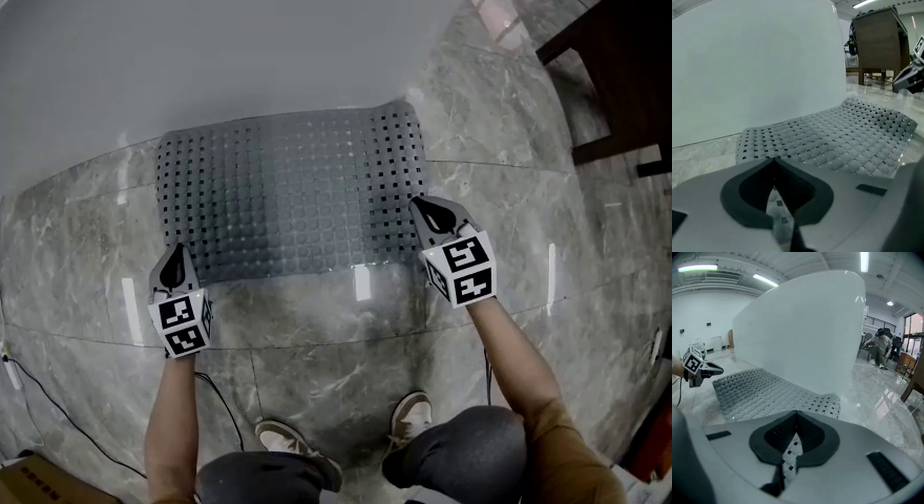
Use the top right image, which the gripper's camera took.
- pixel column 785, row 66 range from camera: 310 millimetres
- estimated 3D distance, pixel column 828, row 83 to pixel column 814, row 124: 224 millimetres
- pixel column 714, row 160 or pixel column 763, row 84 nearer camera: pixel column 714, row 160
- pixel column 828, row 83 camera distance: 432 millimetres
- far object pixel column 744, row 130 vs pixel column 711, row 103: pixel column 744, row 130
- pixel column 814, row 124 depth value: 371 millimetres
